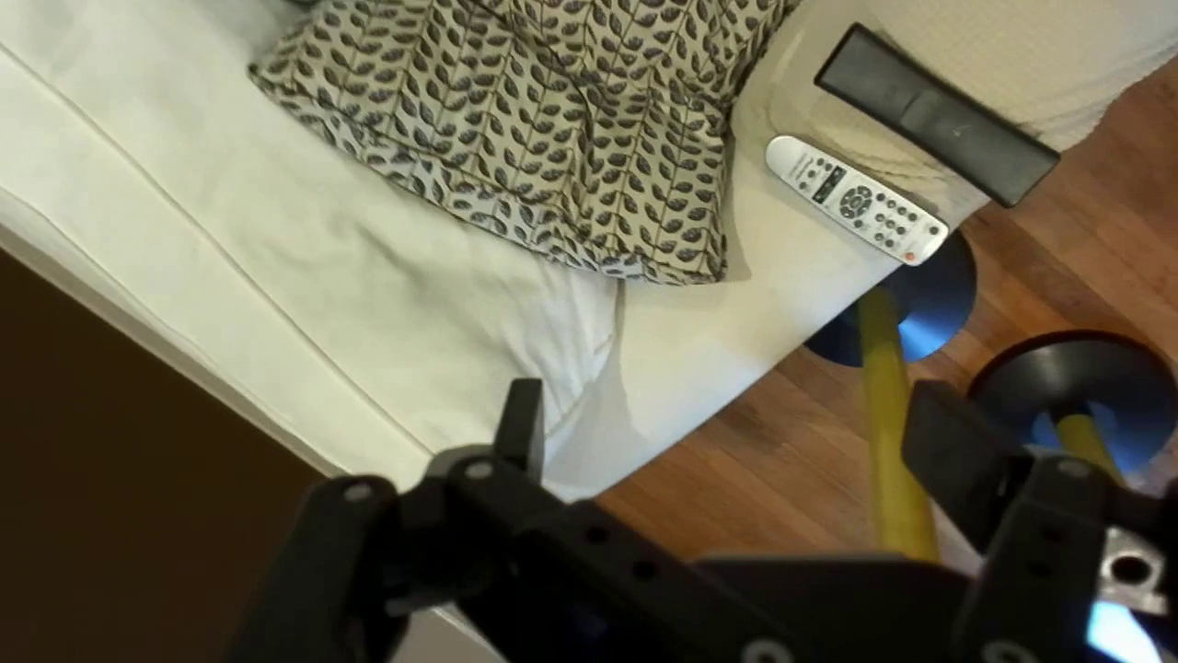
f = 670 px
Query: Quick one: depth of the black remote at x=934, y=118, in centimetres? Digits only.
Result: 52.5
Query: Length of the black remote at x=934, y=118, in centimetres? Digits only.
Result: 18.7
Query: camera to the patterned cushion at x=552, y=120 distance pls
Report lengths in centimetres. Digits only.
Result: 64.1
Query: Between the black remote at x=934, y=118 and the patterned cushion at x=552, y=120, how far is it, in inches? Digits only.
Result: 12.9
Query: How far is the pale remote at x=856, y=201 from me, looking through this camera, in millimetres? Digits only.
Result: 570
